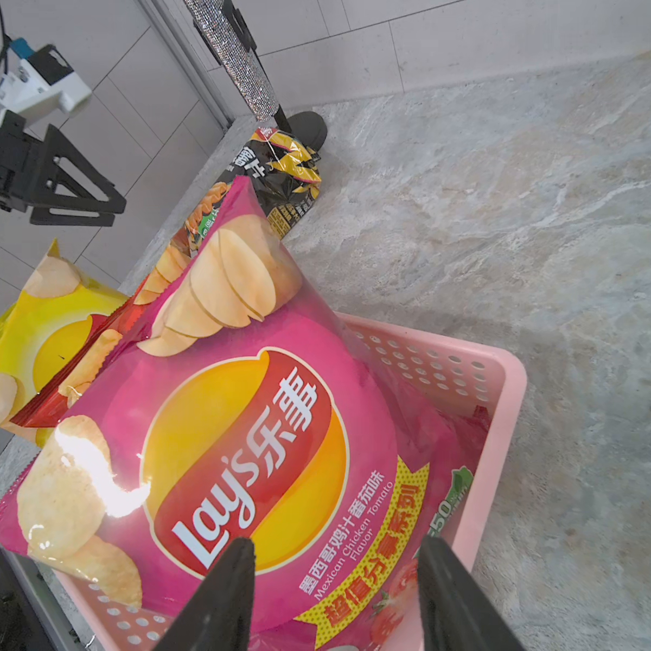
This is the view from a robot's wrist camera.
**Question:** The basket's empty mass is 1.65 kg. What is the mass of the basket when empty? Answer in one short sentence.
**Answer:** The empty basket has a mass of 1.65 kg.

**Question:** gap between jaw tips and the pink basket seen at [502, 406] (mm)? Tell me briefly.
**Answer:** I estimate 139 mm.

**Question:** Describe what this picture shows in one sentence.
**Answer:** A close view from a gripper shows a large bag of chips resting in a plastic container, with other snack packets beside it on a stone-like surface.

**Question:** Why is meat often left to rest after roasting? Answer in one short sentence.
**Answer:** Resting helps the meat keep more of its juices when it is cut.

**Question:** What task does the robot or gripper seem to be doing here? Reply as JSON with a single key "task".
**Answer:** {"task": "handling snack bags at a basket"}

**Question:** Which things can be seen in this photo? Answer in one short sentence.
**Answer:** There are several snack bags, a pink basket, black gripper parts, a glittery upright object with a dark round base, and a grey marbled surface.

